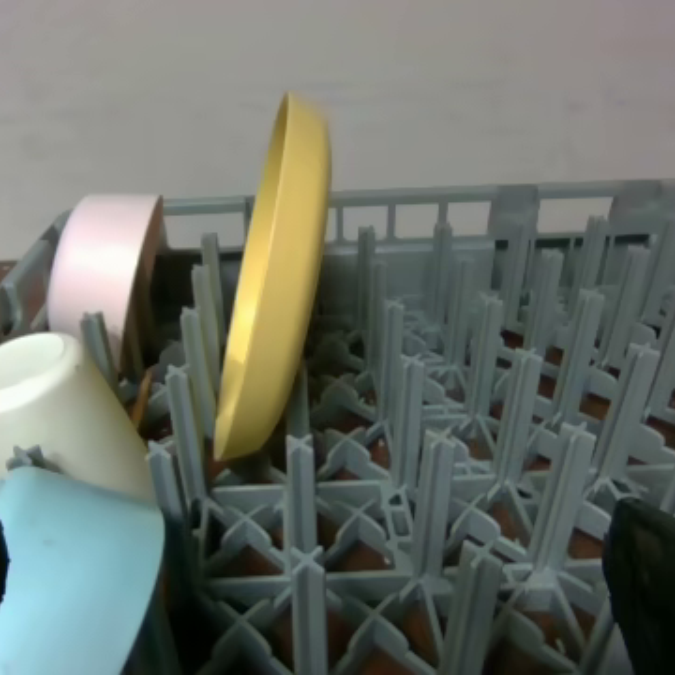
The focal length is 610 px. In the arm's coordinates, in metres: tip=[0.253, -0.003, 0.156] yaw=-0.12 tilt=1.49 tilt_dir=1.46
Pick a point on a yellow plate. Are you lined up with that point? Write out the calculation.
Yellow plate: at (284, 246)
Where the gripper would land if lowered vertically: below the picture
Offset right in the picture ≈ -0.004 m
Offset up in the picture ≈ 0.144 m
Picture right, in the arm's axes = (cos(yaw), sin(yaw)) = (cos(-0.12), sin(-0.12)) = (0.993, -0.120)
Picture up, in the arm's axes = (-sin(yaw), cos(yaw)) = (0.120, 0.993)
Move = offset right * picture right + offset up * picture up = -0.004 * (0.993, -0.120) + 0.144 * (0.120, 0.993) = (0.013, 0.143) m
Target = tip + move = (0.253, -0.003) + (0.013, 0.143) = (0.266, 0.140) m
Distance to move = sqrt(0.013^2 + 0.143^2) = 0.144 m
Lined up (within 0.02 m)? 0.144 >= 0.02, so no
